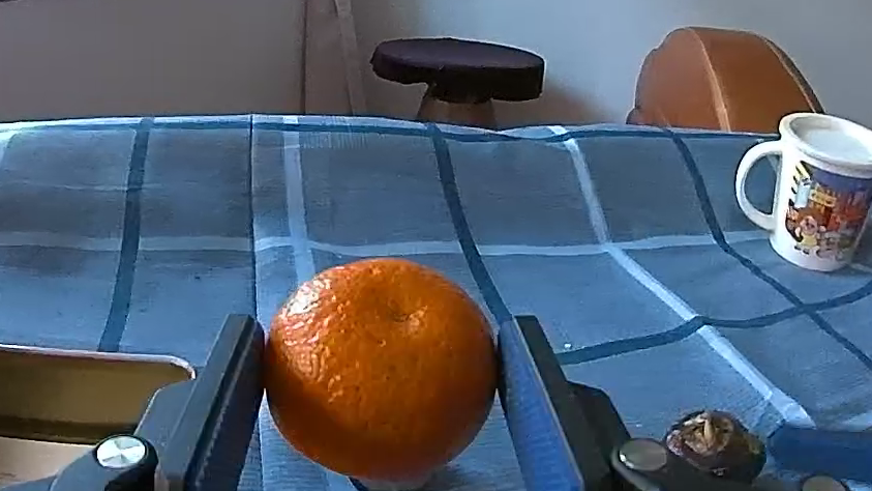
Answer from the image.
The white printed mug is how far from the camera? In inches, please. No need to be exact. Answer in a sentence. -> Looking through the camera, the white printed mug is about 15 inches away.
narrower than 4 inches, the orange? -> Yes
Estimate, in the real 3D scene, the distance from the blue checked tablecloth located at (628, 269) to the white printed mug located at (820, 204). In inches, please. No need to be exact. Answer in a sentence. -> A straight line from the blue checked tablecloth to the white printed mug would be 6 inches long.
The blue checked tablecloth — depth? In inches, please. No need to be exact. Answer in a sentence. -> Relative to the camera, the blue checked tablecloth sits at a depth of 15 inches.
